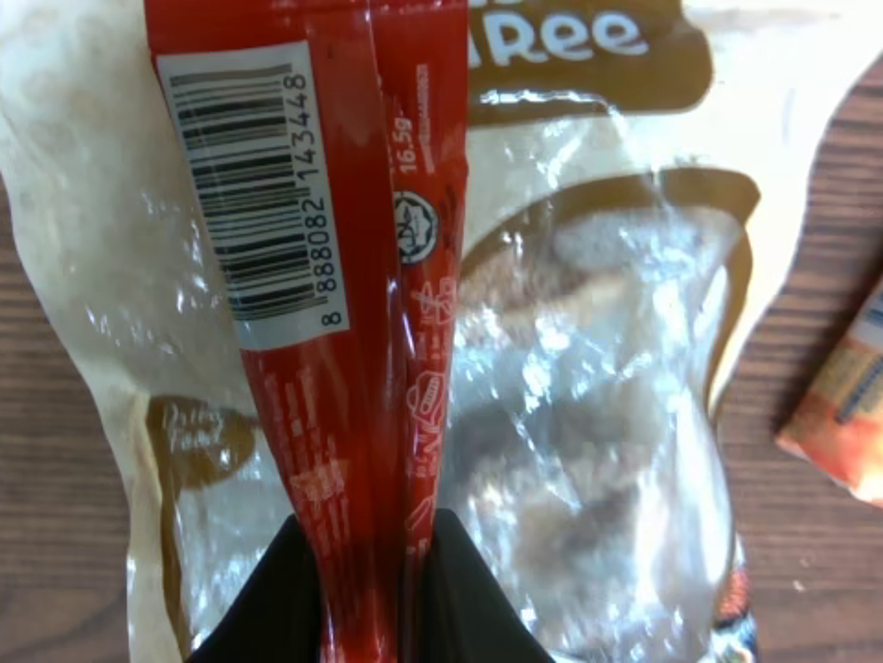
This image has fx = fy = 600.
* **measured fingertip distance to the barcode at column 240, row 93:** 69 millimeters
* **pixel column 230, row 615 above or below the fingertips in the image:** Below
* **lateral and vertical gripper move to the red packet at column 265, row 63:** Left by 8 millimeters; up by 70 millimeters
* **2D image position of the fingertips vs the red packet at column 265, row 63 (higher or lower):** Lower
